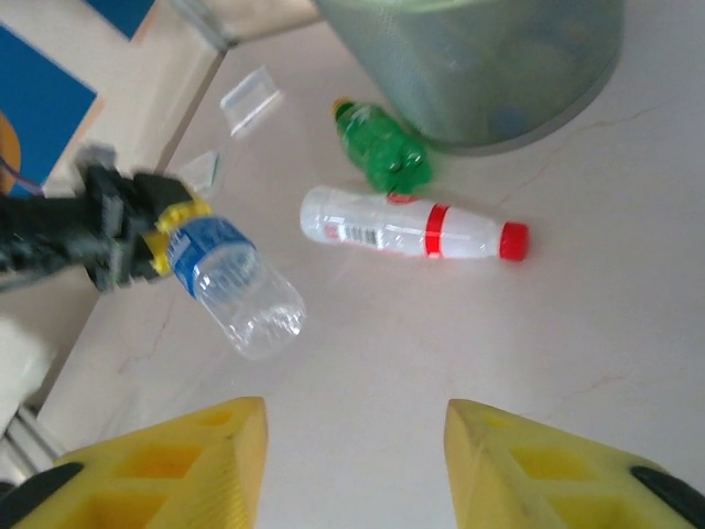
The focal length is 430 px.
Pushing the green bottle near 384,149 in a straight line until it touches the red cap near 514,241: which way does the green bottle near 384,149 travel in the camera's view, left or right?
Right
Treating the picture as a map oriented with north at the top, which is further south: the red cap near 514,241 or the green bottle near 384,149?
The red cap
If one person said the green bottle near 384,149 is left of the red cap near 514,241 and another said the red cap near 514,241 is left of the green bottle near 384,149, which claim would be right, the first claim or the second claim?
The first claim
If the photo is rotated 90 degrees clockwise, which ends up farther left: the green bottle near 384,149 or the red cap near 514,241?
The red cap
